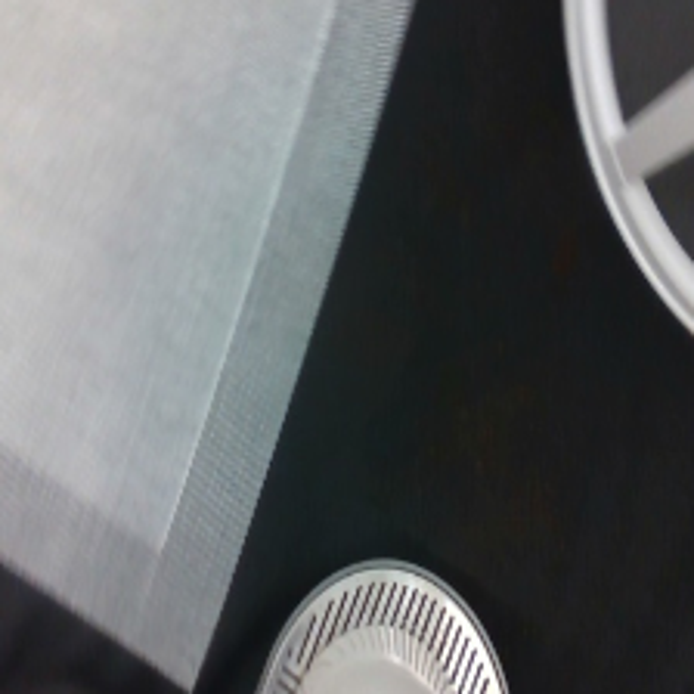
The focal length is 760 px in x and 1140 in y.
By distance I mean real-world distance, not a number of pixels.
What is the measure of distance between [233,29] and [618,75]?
225 mm

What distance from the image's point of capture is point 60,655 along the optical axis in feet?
1.465

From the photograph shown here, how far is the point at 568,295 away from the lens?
45.9 cm

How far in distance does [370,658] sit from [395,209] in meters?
0.174

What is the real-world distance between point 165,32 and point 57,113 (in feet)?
0.233

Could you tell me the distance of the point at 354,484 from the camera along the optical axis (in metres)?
0.453

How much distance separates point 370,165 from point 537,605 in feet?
0.662

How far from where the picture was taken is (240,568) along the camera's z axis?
0.451 metres

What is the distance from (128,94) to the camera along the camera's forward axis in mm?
454

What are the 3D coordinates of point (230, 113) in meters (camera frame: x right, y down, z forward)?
(-0.076, -0.094, 0.456)

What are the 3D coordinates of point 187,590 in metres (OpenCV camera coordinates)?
(-0.101, 0.095, 0.450)

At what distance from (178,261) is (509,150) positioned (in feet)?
0.668

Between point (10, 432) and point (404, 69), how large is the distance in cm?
27.3

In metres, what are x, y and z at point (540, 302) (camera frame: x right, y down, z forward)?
(0.110, -0.018, 0.458)

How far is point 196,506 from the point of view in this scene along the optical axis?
45.2 centimetres

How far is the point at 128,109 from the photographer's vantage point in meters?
0.454

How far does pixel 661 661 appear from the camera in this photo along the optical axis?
457 millimetres

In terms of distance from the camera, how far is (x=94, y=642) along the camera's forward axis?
44.8 centimetres
